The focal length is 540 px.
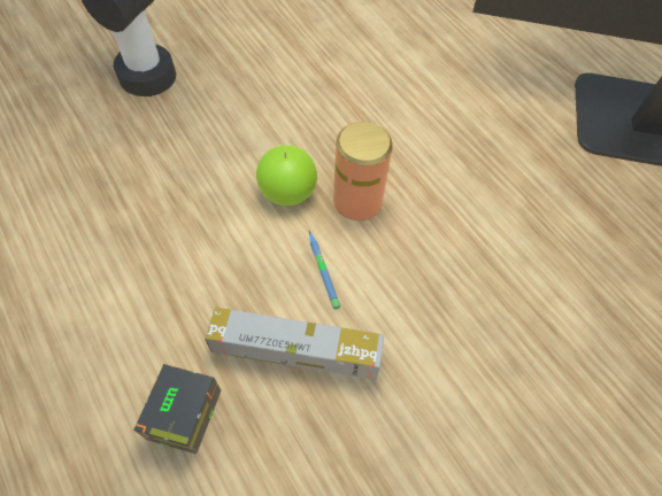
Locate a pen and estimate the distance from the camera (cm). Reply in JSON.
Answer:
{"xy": [324, 272], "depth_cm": 66.6}

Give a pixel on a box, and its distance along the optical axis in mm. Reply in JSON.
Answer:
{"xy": [294, 342], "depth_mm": 583}

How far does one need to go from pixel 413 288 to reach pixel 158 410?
31.9cm

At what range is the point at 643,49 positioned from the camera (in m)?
0.91

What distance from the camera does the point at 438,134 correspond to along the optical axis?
79.8cm

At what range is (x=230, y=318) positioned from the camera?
59.6cm

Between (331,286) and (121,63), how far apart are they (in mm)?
458

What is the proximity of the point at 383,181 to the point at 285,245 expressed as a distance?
148 mm

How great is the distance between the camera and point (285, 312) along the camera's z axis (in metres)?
0.65

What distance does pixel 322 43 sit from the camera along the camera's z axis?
2.924 ft

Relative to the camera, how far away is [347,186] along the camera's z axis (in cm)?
65.7

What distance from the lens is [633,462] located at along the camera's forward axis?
568mm

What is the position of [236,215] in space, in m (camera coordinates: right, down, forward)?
(-0.123, -0.042, 0.717)

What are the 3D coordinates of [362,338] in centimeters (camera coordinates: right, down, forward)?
(3.5, 9.8, 58.7)

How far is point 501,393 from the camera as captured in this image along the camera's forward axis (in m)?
0.60
